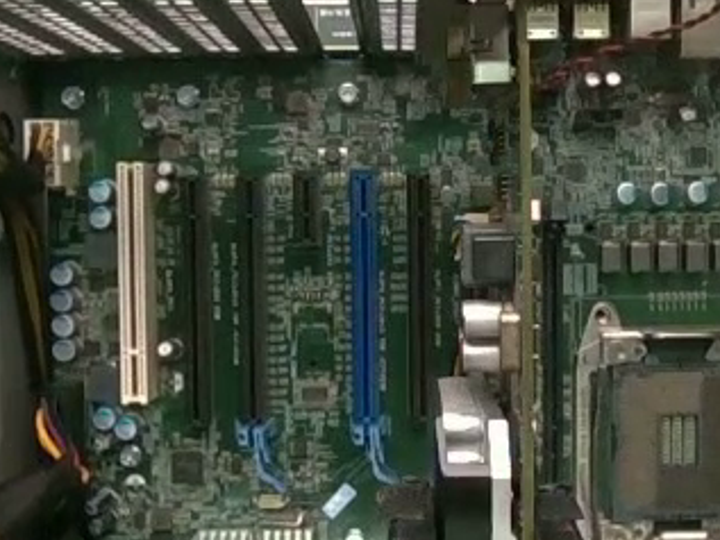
**Along the viewing direction, how far away is the spot at (616,262), in inches?**
12.5 in

**I want to know how far the spot at (157,166) is from the camera. Measure in inches.**
12.8 in

**In this picture, how far from the camera is the motherboard seen at (296,300), in inches?**
13.0 in

**Give me the direct distance from the spot at (666,336) to the gpu seen at (473,527). Measure in inches.**
8.5 in

**Compute the norm of the vector from the motherboard seen at (296,300) to the spot at (157,166). Measure in inches.**
2.7 in

**i need the depth for the spot at (666,336)
Measure in inches.**
12.6 in

**Estimate depth: the spot at (48,121). Measure in inches.**
12.1 in

